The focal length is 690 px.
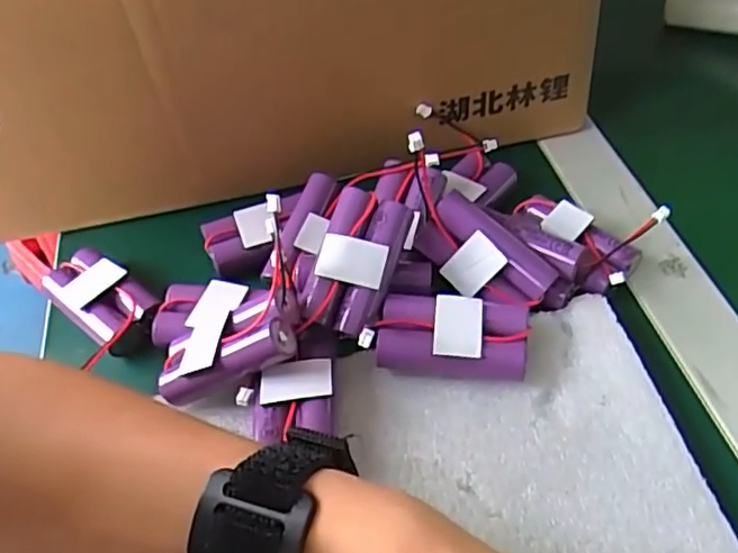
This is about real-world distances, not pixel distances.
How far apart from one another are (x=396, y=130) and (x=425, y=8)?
8.3 cm

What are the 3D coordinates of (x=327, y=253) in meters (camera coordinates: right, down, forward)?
(-0.018, -0.010, 0.309)

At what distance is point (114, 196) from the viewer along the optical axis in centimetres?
39.2

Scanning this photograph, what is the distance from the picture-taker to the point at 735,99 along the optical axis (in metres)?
0.521

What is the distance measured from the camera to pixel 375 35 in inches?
14.20

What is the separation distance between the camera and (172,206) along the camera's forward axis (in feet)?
1.350

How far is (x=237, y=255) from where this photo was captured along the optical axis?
0.373m

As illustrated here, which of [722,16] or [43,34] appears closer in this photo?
[43,34]

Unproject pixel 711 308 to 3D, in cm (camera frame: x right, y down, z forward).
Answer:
(17.1, 1.6, 33.6)

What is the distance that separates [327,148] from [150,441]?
0.772 ft

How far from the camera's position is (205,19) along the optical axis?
0.315 meters

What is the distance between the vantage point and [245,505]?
0.198 metres

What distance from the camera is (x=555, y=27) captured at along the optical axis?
0.384 metres

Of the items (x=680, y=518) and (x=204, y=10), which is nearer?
(x=680, y=518)

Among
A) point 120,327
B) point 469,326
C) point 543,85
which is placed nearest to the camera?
point 469,326

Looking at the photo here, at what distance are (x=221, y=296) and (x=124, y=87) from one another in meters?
0.113

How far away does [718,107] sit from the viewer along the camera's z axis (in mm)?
529

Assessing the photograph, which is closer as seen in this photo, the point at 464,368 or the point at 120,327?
the point at 464,368

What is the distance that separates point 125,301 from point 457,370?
0.559 ft

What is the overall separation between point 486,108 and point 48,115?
0.773ft

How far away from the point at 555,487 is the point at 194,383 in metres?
0.156

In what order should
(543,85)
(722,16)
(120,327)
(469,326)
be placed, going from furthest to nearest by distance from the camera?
(722,16) > (543,85) > (120,327) > (469,326)

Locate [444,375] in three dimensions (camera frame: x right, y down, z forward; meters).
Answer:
(0.034, 0.044, 0.304)
